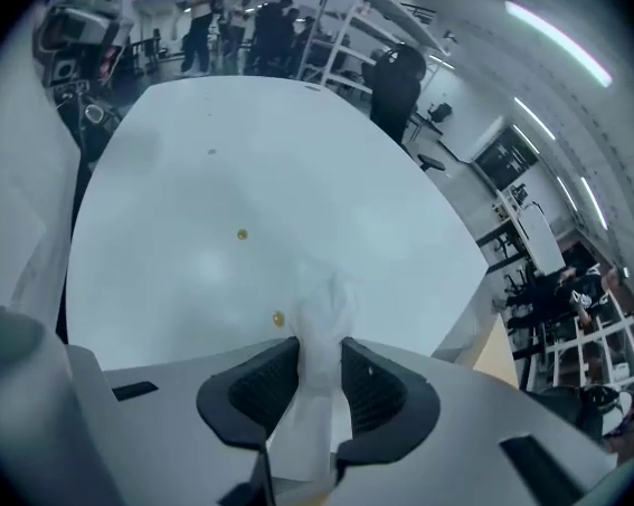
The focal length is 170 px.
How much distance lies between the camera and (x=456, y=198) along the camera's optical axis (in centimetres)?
249.8

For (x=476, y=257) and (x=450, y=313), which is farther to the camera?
(x=476, y=257)

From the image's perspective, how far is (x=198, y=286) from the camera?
0.366 ft

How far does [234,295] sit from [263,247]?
0.05m

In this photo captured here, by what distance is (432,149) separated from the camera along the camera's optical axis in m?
3.48

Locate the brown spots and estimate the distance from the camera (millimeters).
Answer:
(278, 320), 119 millimeters

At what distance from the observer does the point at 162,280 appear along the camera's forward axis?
0.10m

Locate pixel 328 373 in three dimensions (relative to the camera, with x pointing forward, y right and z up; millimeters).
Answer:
(96, 7, -79)

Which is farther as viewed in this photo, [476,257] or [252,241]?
[476,257]

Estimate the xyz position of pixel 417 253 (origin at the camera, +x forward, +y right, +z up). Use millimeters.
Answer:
(202, 132, 1)

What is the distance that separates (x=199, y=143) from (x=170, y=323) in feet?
0.73

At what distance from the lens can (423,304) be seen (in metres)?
0.17

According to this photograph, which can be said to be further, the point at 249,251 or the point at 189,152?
the point at 189,152

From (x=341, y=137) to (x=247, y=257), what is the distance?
0.970ft

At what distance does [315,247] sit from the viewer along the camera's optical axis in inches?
6.24

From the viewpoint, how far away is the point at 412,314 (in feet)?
0.51

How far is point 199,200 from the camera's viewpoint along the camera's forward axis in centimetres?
14.3

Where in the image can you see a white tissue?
(320,308)

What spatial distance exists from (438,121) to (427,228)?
6.77 meters
